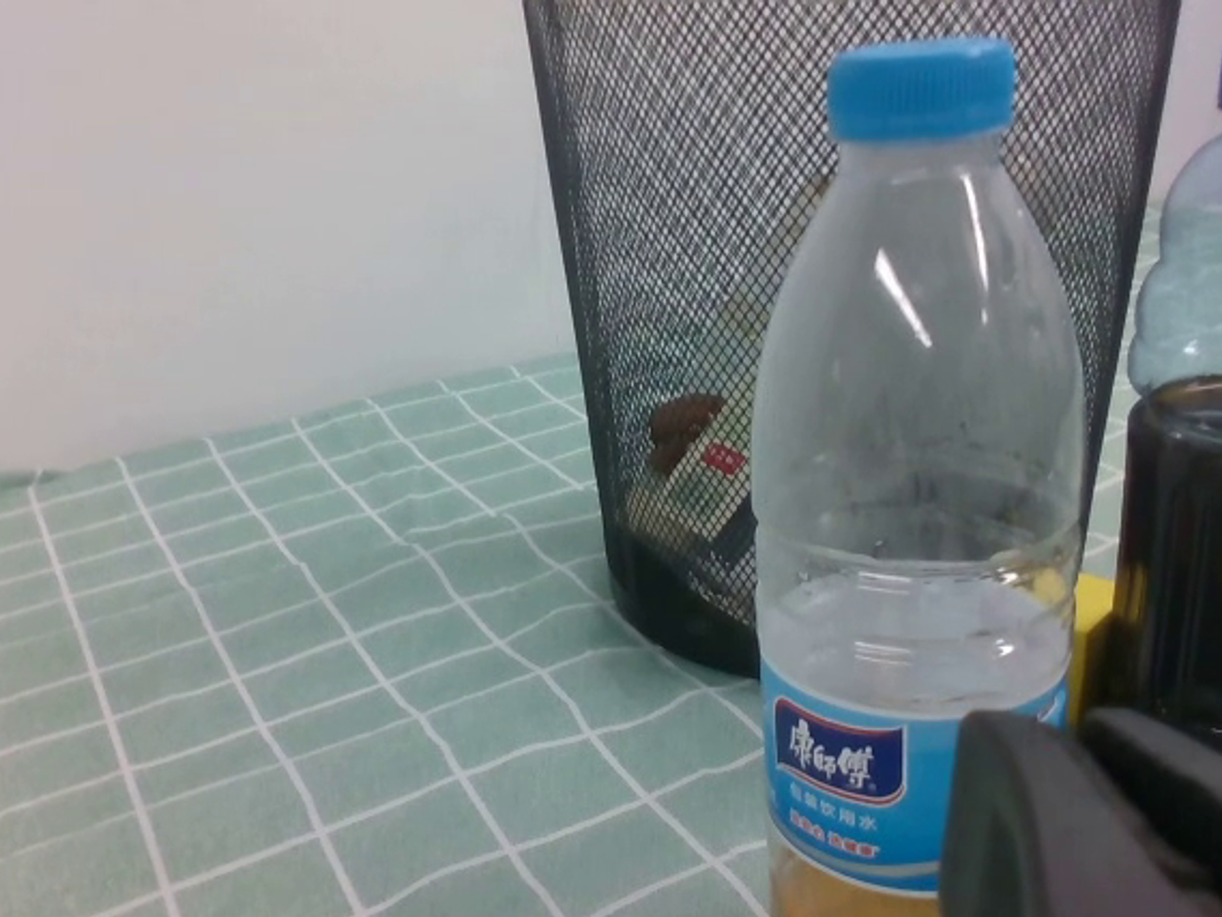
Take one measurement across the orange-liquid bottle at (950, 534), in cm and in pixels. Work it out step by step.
Physical span ≈ 6.1 cm
Edge pixels: (757, 534), (1081, 534)
Apparent span = 1081 − 757 = 324 px
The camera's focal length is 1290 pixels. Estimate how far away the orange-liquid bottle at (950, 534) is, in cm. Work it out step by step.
Depth = focal length × physical span ÷ apparent span = 1290 × 6.1 ÷ 324 = 24.3 cm
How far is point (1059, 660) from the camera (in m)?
0.257
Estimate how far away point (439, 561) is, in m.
0.571
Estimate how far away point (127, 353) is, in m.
0.717
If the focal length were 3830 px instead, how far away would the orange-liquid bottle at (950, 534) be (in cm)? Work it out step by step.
Depth = focal length × physical span ÷ apparent span = 3830 × 6.1 ÷ 324 = 72.1 cm
